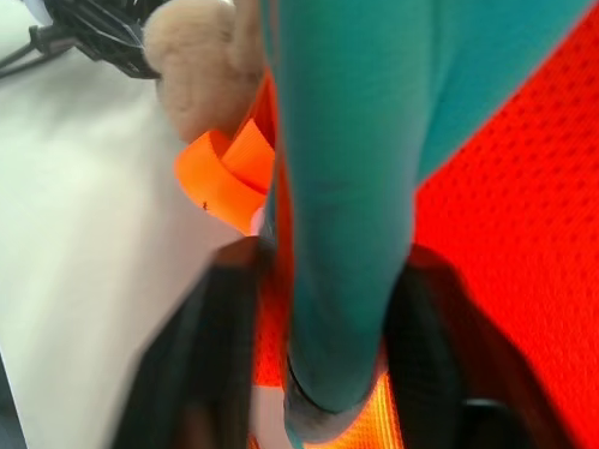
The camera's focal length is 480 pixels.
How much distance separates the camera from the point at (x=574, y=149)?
about 9.4 centimetres
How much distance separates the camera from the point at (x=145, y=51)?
about 20.6 centimetres
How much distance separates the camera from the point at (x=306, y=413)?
about 9.1 centimetres
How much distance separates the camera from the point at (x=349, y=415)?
about 9.1 centimetres
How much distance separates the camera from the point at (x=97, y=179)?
about 25.9 centimetres
